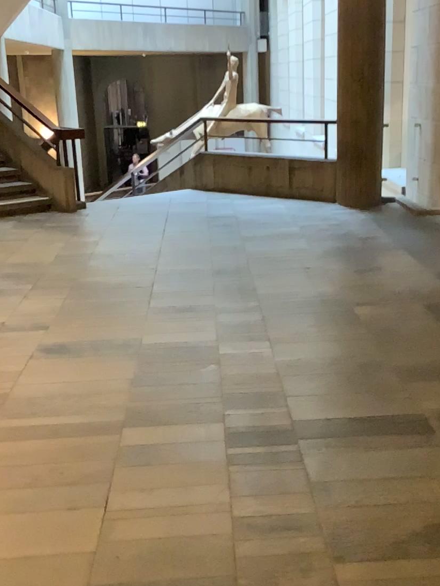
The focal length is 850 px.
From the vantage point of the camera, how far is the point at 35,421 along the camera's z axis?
3.93 meters

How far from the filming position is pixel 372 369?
440cm

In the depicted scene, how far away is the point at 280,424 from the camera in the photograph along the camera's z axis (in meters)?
3.77

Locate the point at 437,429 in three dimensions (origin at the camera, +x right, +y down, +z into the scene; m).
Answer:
(0.95, 0.59, 3.66)

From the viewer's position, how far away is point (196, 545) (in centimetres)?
281

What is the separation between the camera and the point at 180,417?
3.91 m

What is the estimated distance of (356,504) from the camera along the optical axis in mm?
3035

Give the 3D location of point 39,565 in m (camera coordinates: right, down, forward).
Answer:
(-0.58, 0.87, 2.73)

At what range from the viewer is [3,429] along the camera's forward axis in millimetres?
3857

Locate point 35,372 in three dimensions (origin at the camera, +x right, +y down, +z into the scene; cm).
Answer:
(-97, 42, 455)

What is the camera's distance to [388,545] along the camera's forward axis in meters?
2.75

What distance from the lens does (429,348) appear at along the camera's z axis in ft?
15.3
